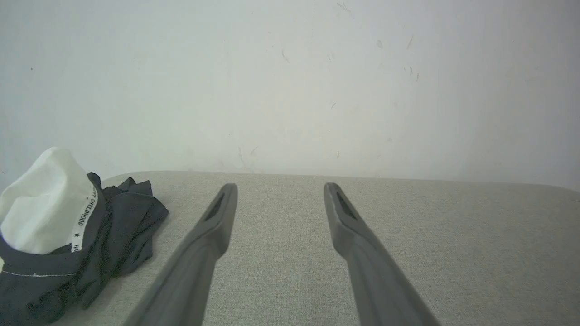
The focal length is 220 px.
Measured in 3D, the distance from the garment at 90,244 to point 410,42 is 62.1 centimeters.
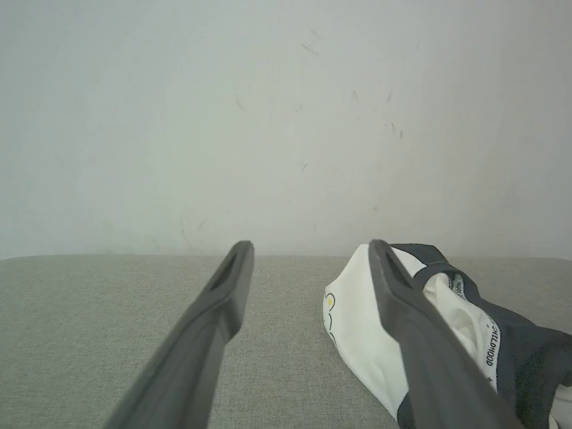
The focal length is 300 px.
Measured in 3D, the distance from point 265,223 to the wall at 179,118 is 24.6 centimeters.
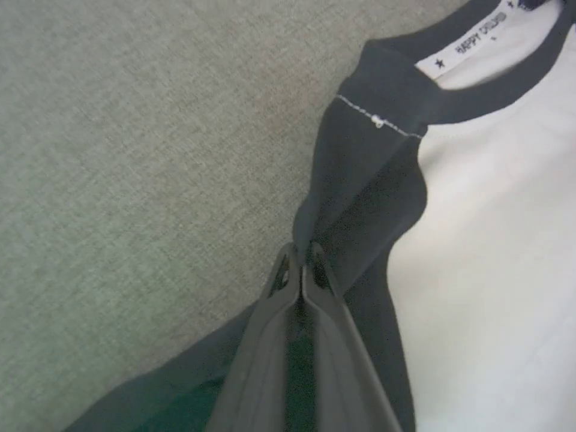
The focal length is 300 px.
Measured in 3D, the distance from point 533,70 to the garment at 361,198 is 12.4 centimeters.
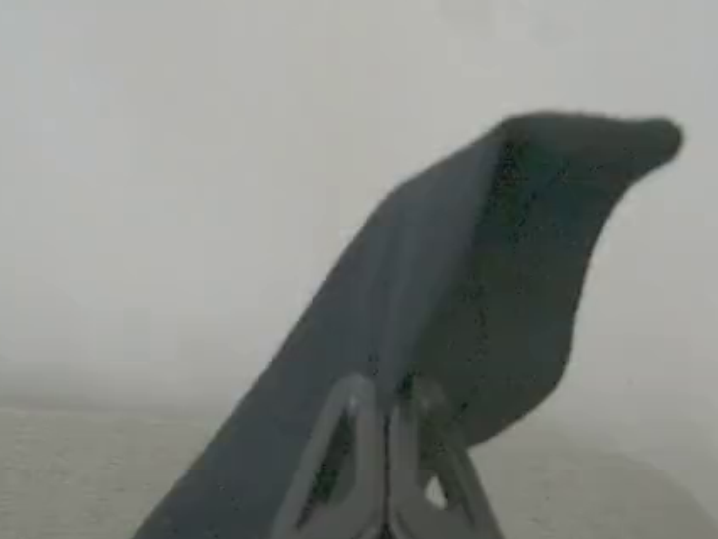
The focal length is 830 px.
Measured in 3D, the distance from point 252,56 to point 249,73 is 0.9 centimeters.
